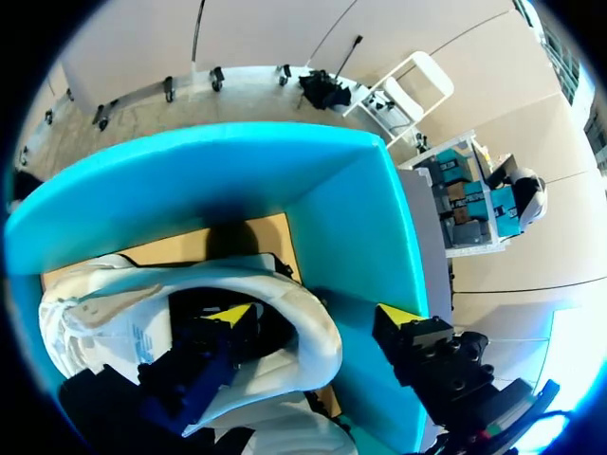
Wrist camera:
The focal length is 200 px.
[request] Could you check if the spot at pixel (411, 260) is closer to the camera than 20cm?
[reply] Yep.
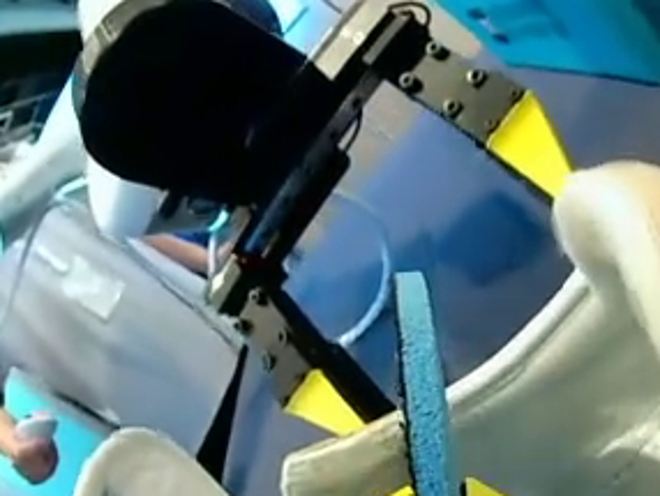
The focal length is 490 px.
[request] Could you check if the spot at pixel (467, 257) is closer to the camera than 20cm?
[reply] Nope.
